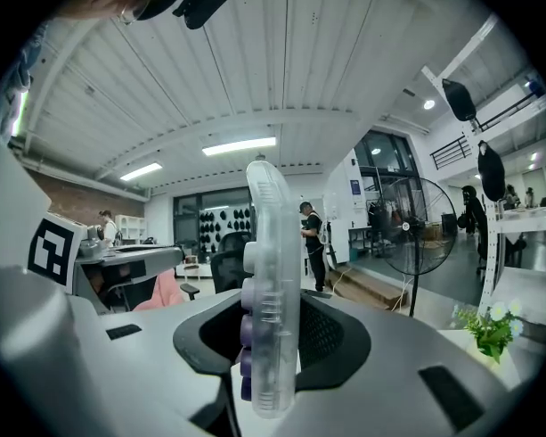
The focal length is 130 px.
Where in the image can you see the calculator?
(273, 286)

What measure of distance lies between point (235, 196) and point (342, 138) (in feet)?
10.135

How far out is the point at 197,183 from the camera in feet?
11.731

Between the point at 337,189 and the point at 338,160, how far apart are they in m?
0.905

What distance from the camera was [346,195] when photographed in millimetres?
3492

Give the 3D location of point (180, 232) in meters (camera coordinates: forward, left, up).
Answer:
(3.691, 2.878, -0.412)

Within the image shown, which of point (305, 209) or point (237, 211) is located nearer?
point (305, 209)

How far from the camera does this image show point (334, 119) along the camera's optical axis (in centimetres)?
168.4

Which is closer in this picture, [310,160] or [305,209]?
[305,209]

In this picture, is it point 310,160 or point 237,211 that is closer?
point 310,160

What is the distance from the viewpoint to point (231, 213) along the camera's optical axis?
12.513 ft

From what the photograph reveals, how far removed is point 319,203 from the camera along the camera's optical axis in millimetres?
3052

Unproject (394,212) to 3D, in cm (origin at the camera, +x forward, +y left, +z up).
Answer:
(322.4, -363.1, 20.2)

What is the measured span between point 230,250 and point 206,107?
195.8 centimetres

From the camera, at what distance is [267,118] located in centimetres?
167.3

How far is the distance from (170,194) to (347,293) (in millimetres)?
5110

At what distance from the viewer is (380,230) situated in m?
3.146

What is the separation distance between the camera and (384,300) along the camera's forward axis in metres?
1.176
